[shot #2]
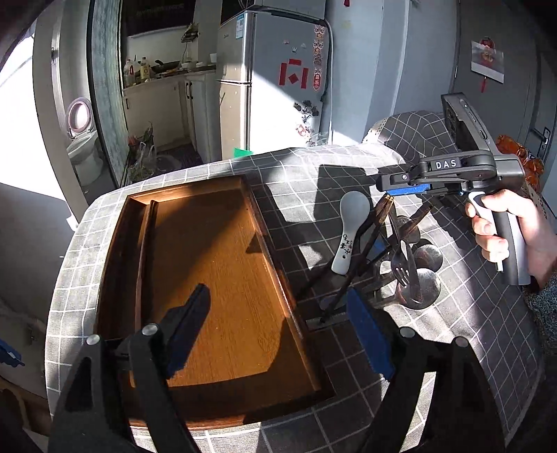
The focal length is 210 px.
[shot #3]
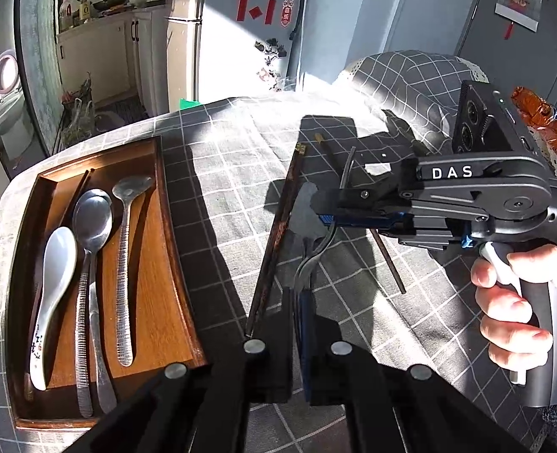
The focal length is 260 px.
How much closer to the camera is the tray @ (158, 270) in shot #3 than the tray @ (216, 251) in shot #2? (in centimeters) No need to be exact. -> 3 centimeters
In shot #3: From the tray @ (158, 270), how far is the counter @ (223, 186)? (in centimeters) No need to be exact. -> 11 centimeters
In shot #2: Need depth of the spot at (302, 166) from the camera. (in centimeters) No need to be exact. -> 35 centimeters
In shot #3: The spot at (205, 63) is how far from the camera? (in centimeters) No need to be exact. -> 69 centimeters
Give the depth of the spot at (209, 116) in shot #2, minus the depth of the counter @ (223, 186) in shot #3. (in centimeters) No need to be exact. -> 76 centimeters
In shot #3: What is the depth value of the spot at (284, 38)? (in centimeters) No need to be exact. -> 76 centimeters
